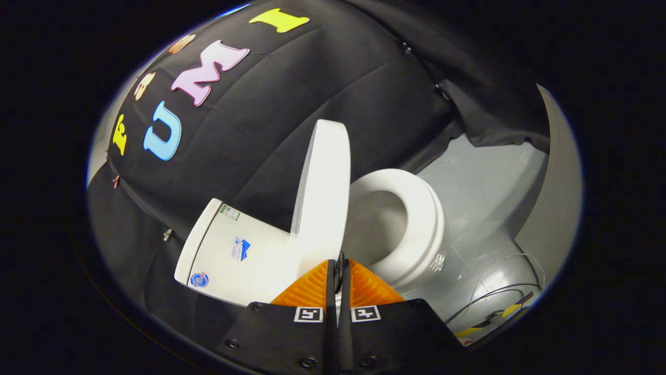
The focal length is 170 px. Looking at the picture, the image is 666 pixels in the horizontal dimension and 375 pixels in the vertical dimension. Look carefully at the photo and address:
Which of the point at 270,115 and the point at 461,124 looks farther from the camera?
the point at 461,124

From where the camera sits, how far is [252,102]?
0.50 meters

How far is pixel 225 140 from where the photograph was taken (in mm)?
568

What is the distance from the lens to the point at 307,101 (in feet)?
1.79

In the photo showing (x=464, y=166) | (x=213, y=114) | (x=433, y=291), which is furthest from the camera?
(x=464, y=166)

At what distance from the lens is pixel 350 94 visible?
551 mm

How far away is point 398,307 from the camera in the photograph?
0.07 m

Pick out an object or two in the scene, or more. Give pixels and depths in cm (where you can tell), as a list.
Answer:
- grey floor (484,192): 51.4 cm
- tank (234,255)
- yellow-and-black strip (494,317)
- seat ring (421,224)
- black cloth wall (270,120): 56.4 cm

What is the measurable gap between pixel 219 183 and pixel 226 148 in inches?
7.99

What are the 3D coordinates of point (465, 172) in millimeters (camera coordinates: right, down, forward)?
(590, -115, 622)

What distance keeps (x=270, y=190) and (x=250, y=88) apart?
0.53 metres

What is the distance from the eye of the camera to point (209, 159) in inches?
23.40

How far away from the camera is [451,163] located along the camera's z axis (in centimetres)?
70.4

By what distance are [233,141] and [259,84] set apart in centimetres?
29.1

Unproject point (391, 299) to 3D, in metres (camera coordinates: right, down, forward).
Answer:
(0.032, 0.072, 0.080)

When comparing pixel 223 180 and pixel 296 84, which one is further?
pixel 223 180

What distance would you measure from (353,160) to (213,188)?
2.283ft

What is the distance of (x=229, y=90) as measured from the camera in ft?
1.45
